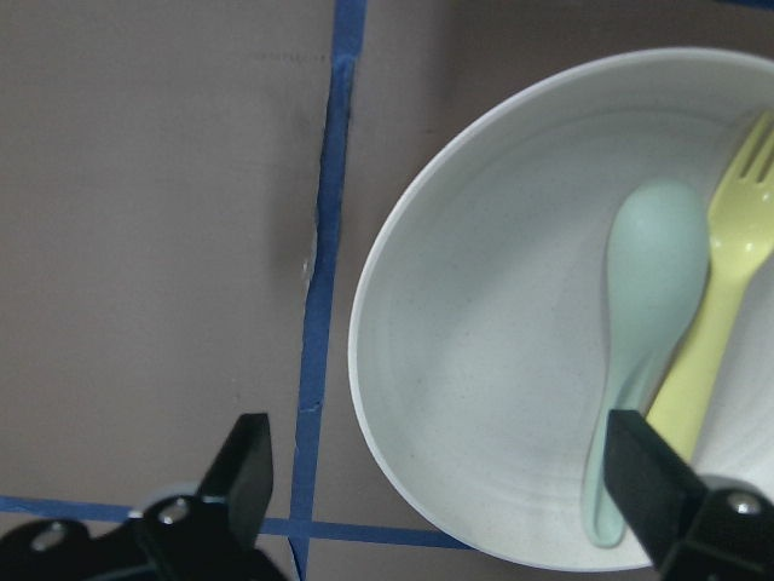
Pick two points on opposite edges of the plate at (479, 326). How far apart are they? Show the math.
Actual span ≈ 18.2 cm
Edges: (469, 545), (602, 59)
Span in pixels = √((602 − 469)² + (545 − 59)²) = 504 px
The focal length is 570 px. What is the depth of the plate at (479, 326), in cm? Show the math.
Depth = focal length × actual span / span in pixels = 570 × 18.2 / 504 = 20.6 cm
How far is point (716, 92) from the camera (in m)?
0.186
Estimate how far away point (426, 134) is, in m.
0.194
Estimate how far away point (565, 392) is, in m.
0.235
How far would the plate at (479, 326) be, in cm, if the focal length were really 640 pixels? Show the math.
Depth = focal length × actual span / span in pixels = 640 × 18.2 / 504 = 23.1 cm
